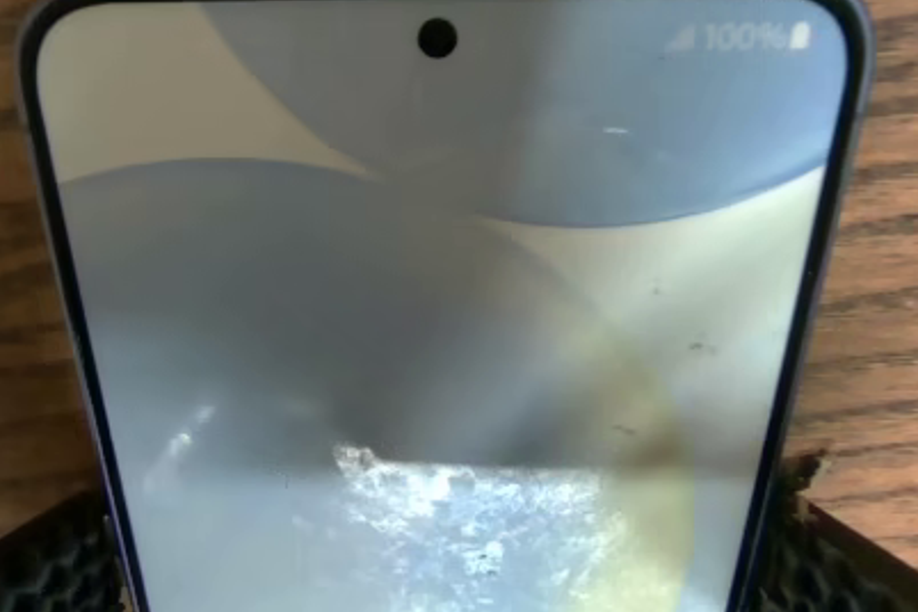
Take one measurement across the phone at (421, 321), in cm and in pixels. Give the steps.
True size ≈ 7.5 cm
Edges: (69, 321), (809, 321)
Size in pixels = 809 − 69 = 740 px
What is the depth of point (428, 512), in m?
0.09
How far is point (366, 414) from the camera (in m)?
0.08
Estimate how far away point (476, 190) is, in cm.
6.9
